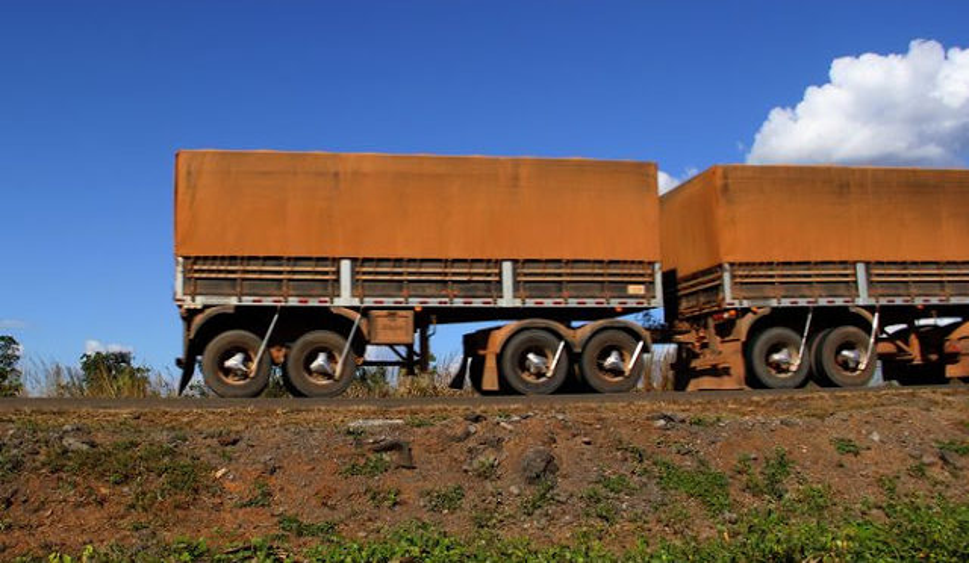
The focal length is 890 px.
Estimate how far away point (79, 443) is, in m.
7.992
